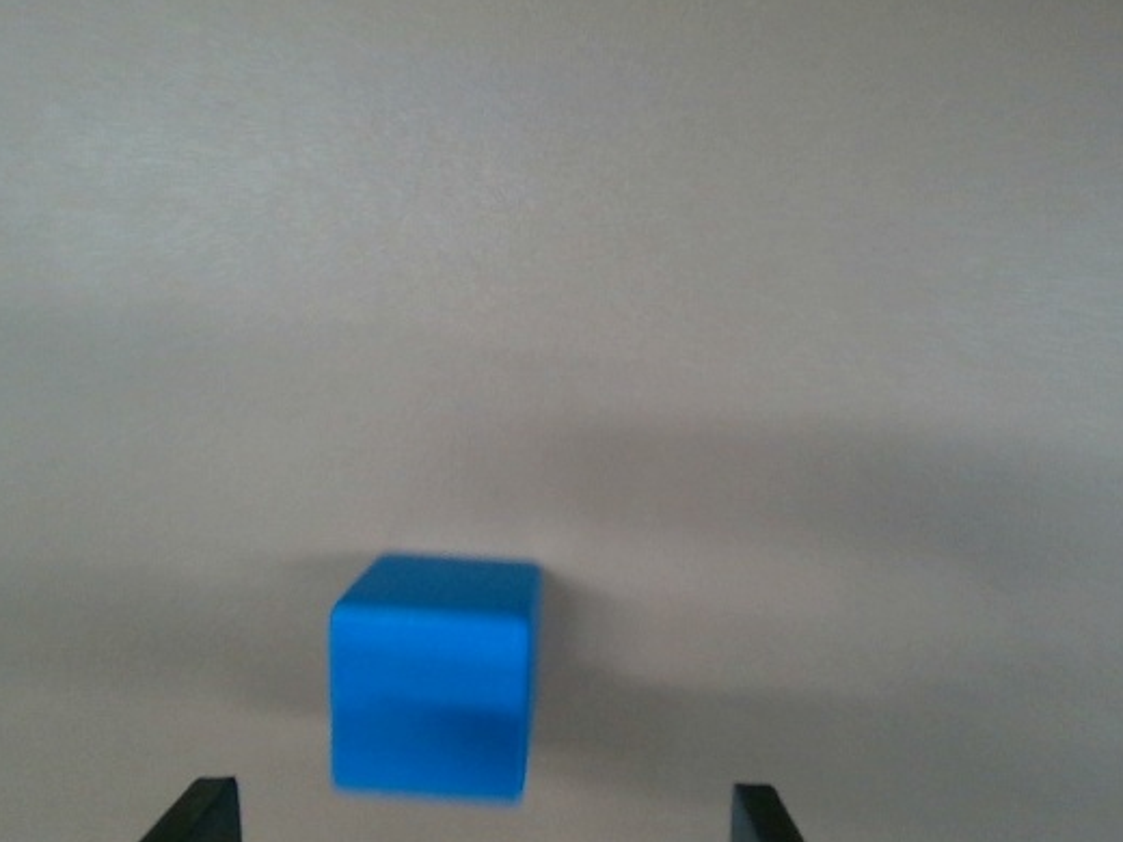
Would a ruler show the blue block as wider than 0.09 m?
(1) Yes
(2) No
Answer: 2
Range to the blue block?
(1) 0.201 m
(2) 0.107 m
(3) 0.030 m
(4) 0.057 m
Answer: 1
